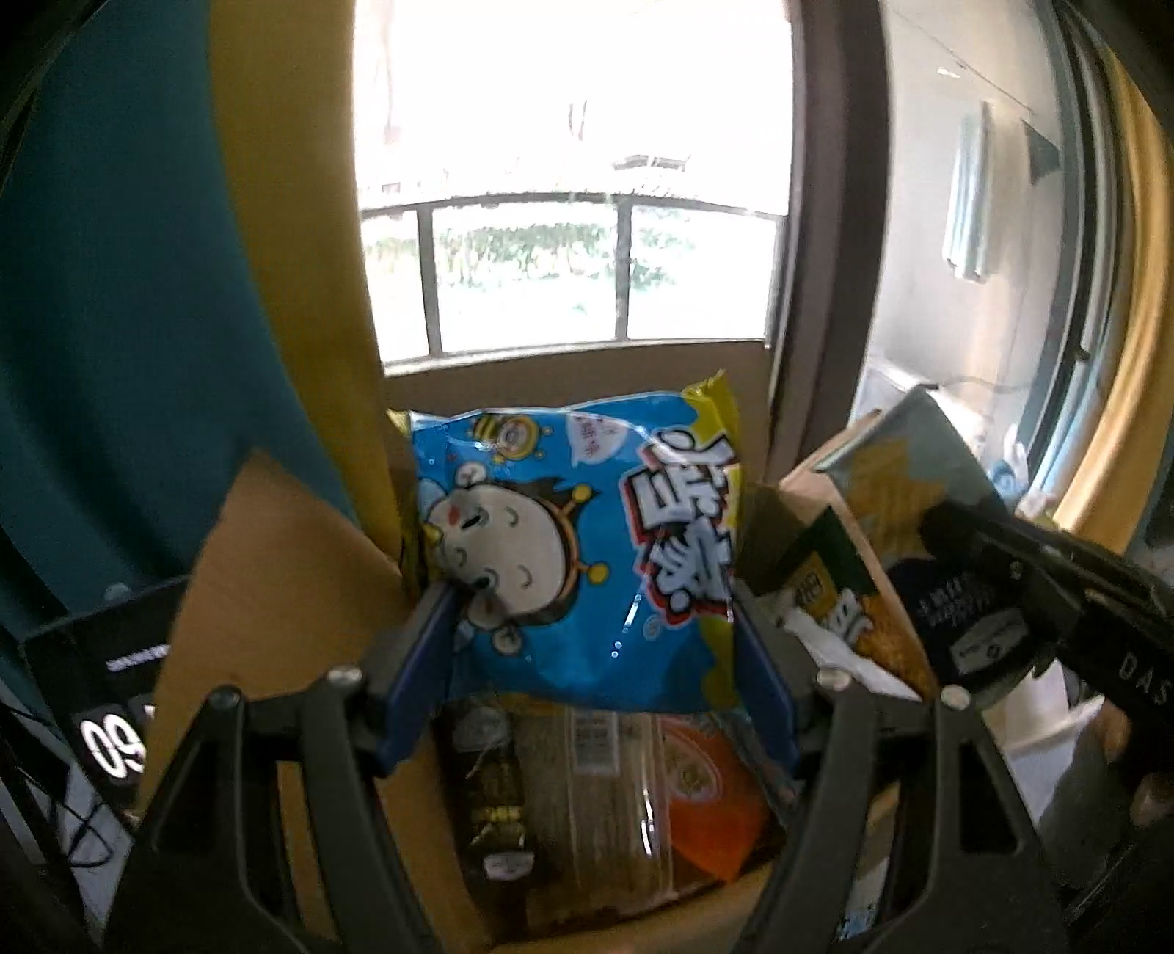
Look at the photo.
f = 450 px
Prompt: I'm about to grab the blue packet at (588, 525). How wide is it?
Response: 7.7 centimetres.

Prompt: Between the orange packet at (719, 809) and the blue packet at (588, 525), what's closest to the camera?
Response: The blue packet.

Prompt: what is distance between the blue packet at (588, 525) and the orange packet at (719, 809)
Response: 19.8 centimetres.

